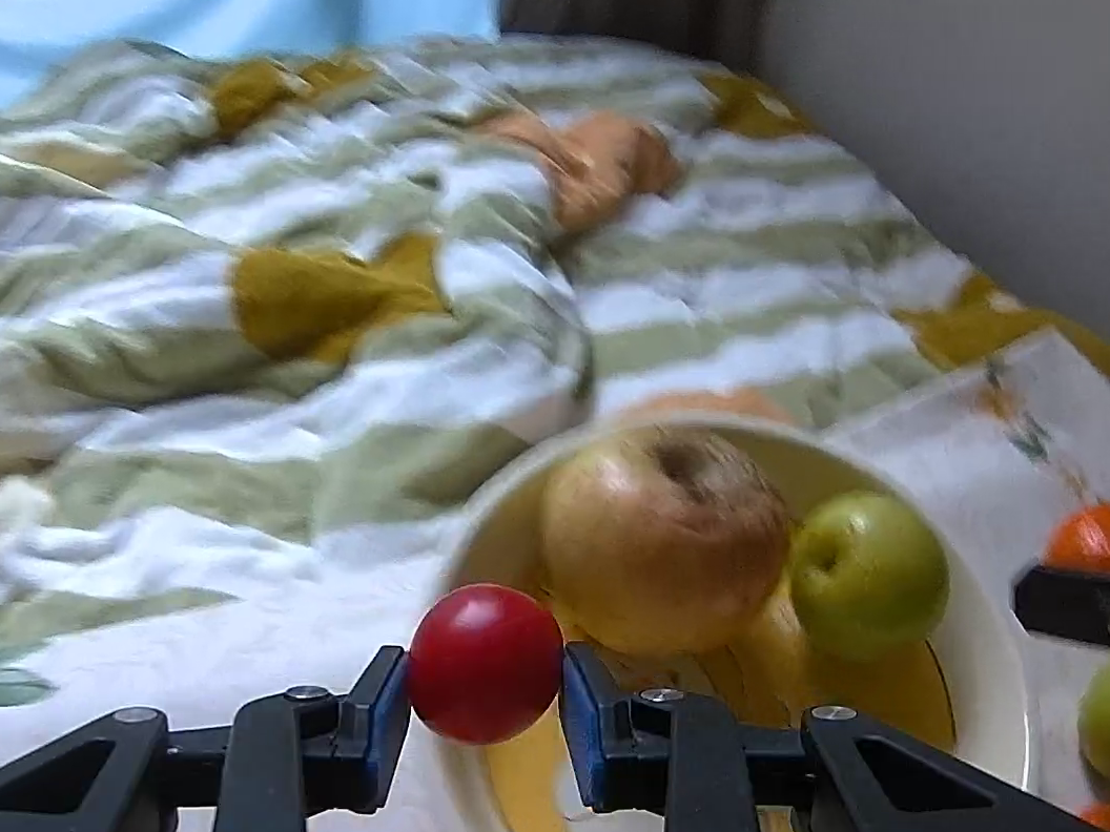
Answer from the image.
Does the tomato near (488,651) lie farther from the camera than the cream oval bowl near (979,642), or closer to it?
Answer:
closer
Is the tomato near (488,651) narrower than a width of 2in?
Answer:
yes
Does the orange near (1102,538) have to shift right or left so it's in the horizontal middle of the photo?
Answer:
left
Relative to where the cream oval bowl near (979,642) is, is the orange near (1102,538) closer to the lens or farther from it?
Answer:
closer
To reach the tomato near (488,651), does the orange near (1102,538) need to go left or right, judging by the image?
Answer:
left
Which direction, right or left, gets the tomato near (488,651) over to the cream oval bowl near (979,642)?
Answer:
right
